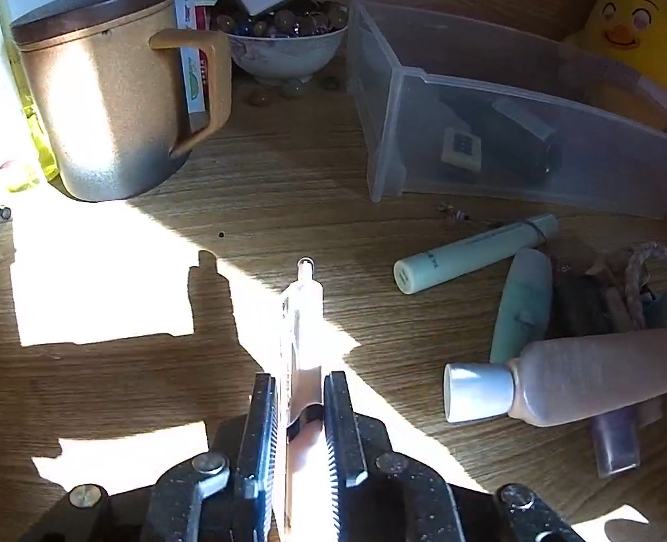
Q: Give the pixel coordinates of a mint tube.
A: x=474, y=253
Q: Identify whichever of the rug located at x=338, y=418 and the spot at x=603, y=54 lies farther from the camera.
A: No rug in view
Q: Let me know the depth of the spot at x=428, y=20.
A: Roughly 27.5 cm
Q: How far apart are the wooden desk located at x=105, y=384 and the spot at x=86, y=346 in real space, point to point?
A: Roughly 2.2 cm
